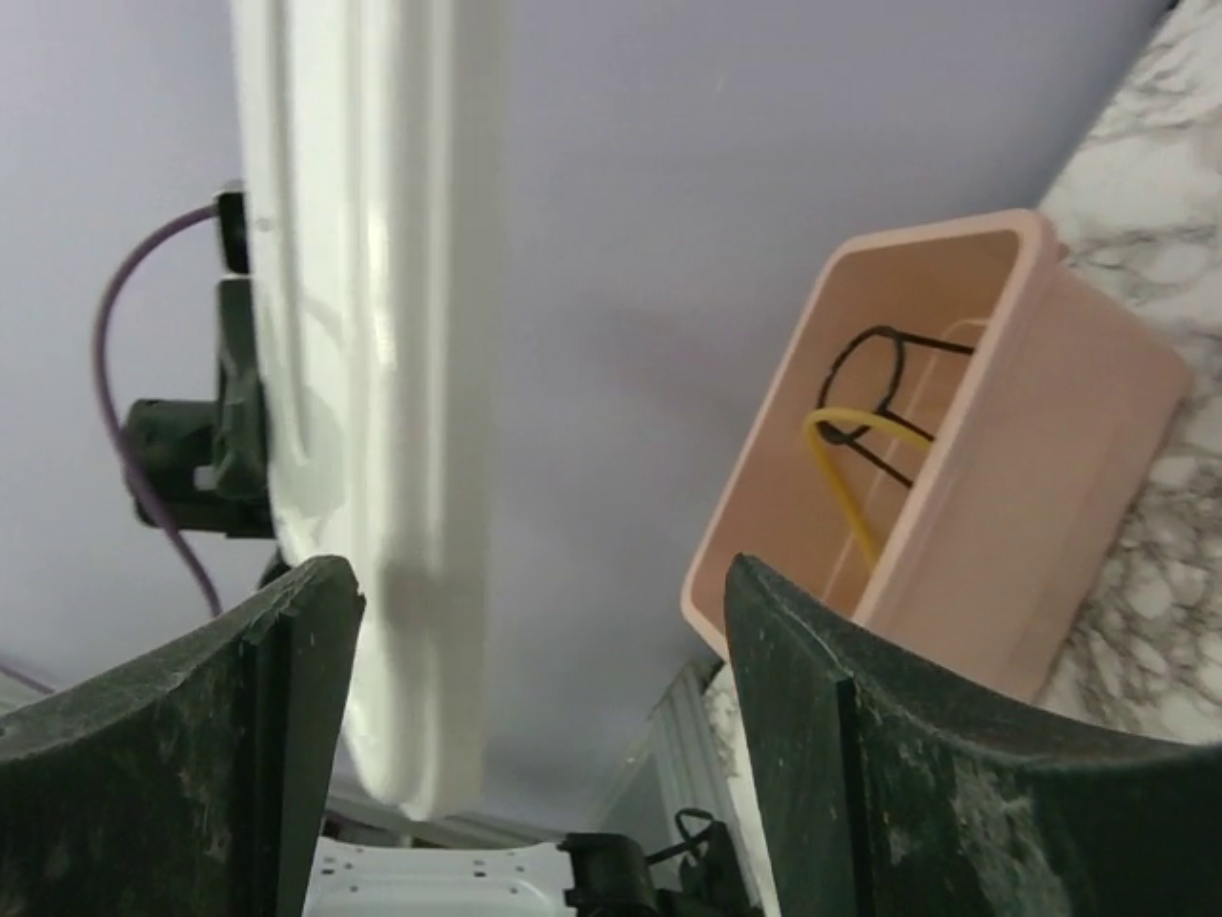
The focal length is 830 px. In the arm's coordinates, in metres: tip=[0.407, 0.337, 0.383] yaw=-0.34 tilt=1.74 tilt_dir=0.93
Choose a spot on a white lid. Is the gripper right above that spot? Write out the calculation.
White lid: at (358, 511)
Spot straight below the gripper: (539, 568)
Gap right in the picture ≈ -0.015 m
Gap up in the picture ≈ 0.016 m
Picture right, in the arm's axes = (cos(yaw), sin(yaw)) = (cos(-0.34), sin(-0.34)) = (0.943, -0.333)
Picture up, in the arm's axes = (-sin(yaw), cos(yaw)) = (0.333, 0.943)
Move = gap right · picture right + gap up · picture up = -0.015 · (0.943, -0.333) + 0.016 · (0.333, 0.943) = (-0.009, 0.020) m
Target = tip + move = (0.407, 0.337) + (-0.009, 0.020) = (0.398, 0.357) m
Length of the move = √((-0.009)² + 0.020²) = 0.022 m
Lined up (within 0.02 m)? 0.022 ≥ 0.02, so no
